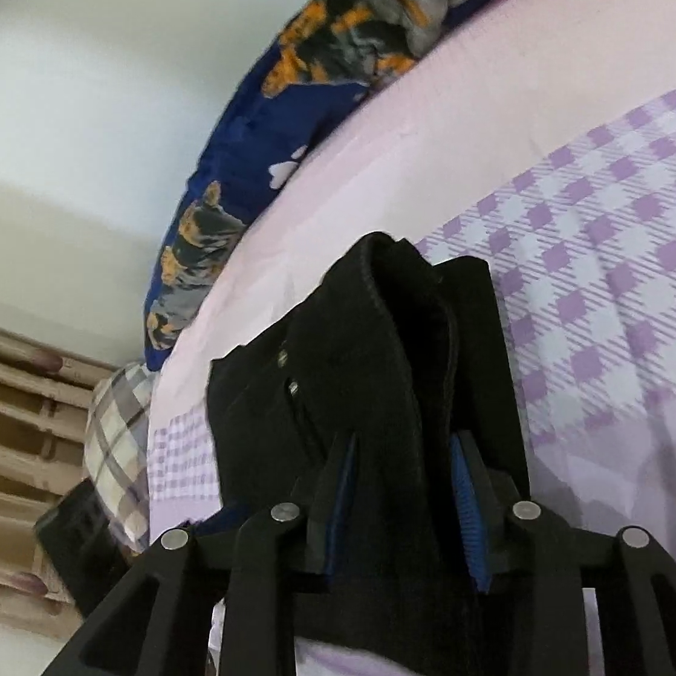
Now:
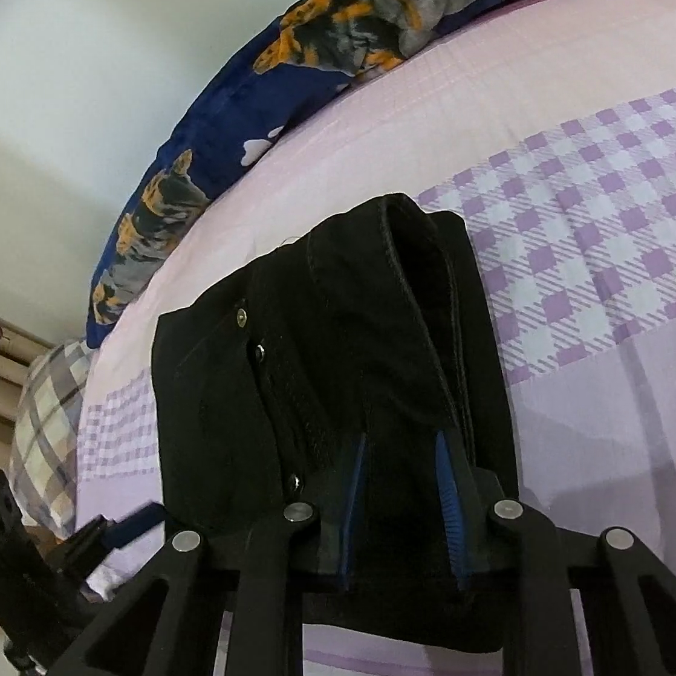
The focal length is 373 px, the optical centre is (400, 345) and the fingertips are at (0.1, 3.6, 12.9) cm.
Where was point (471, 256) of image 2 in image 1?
[493, 306]
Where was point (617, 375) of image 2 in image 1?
[644, 446]
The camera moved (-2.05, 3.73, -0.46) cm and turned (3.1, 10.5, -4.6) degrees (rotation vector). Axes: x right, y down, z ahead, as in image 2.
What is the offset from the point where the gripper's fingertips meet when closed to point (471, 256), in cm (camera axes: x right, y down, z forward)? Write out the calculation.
Match in image 1: (493, 306)
Lens distortion: small
Corrected for the turn = (493, 306) rotated by (-3.1, -10.5, 4.6) degrees = (425, 332)
Parallax in y = 332 − 256 = 76 px
Pixels from centre = 332 − 345 = -13 px
Depth = (focal length × move down − pixels from centre × move ahead) ÷ parallax = (373 × 3.73 − (-13) × (-0.46)) ÷ 76 = (1391.29 − 5.98) ÷ 76 = 1385.31 ÷ 76 = 18.2 cm
Right of the camera ≈ 3.6 cm
Down from the camera ≈ -4.5 cm
From the fingertips = (right, down, depth) − fingertips = (3.6, -4.5, 18.2) − (0.1, 3.6, 12.9) = (3.5, -8.1, 5.3) cm
If I closed now, would that point be between the fingertips? no
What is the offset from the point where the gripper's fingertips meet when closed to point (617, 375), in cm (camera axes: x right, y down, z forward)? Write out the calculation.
Match in image 1: (644, 446)
Lens distortion: too large to triangulate
Depth by eye ≈ 12.7 cm
Right of the camera ≈ 8.4 cm
Down from the camera ≈ 1.2 cm
From the fingertips = (right, down, depth) − fingertips = (8.4, 1.2, 12.7) − (0.1, 3.6, 12.9) = (8.3, -2.4, -0.2) cm
If I closed now, would that point be between the fingertips? no
